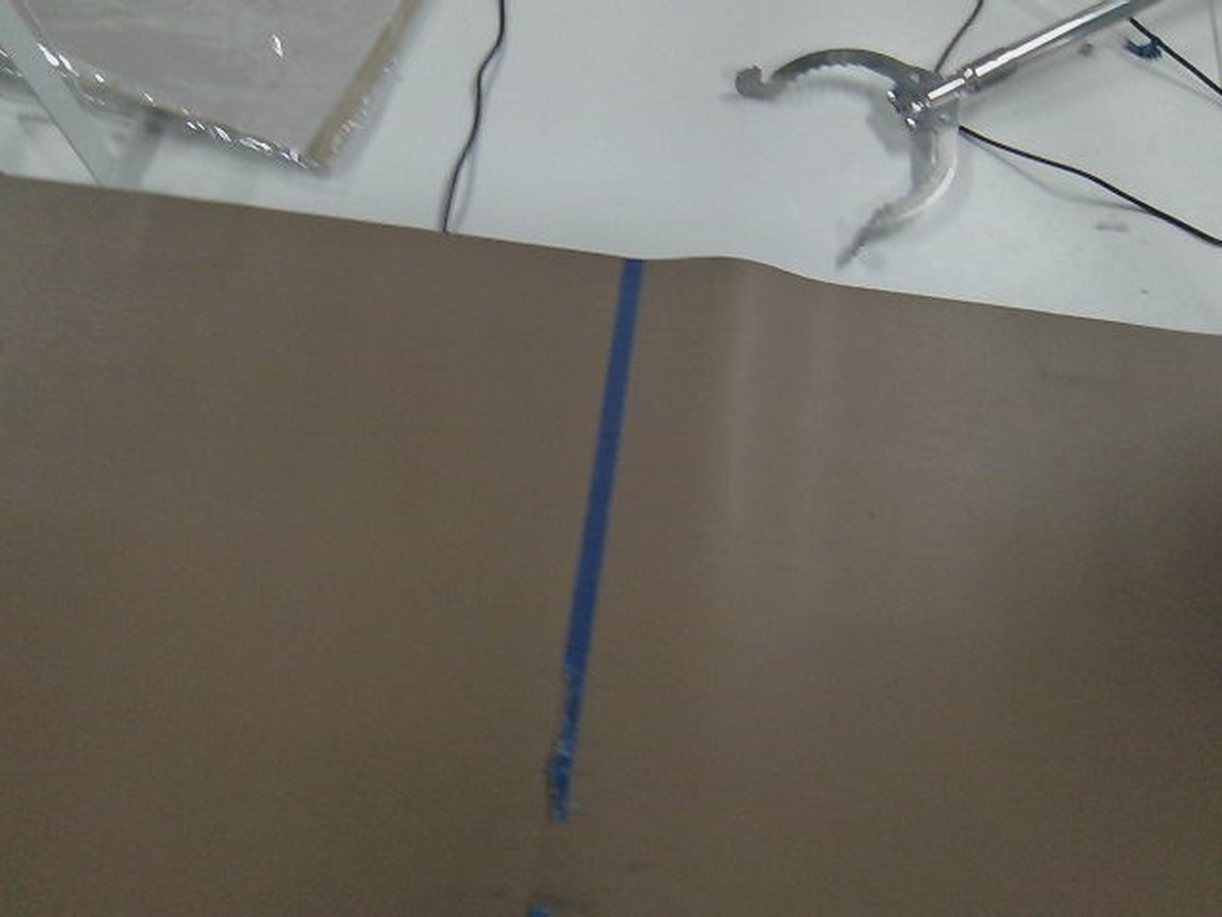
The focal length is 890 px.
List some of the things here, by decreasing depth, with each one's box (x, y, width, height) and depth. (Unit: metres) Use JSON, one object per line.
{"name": "clear plastic bag", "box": [27, 0, 391, 166], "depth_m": 0.566}
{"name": "blue tape strip", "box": [548, 260, 95, 563], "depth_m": 0.404}
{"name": "brown paper sheet", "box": [0, 181, 1222, 736], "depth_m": 0.384}

